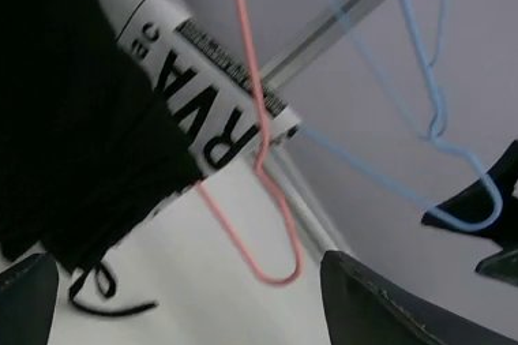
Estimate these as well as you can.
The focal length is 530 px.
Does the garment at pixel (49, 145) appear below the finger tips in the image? No.
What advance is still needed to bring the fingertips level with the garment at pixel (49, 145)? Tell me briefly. Estimated 17.8 cm.
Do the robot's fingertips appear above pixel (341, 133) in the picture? No.
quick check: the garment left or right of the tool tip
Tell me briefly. left
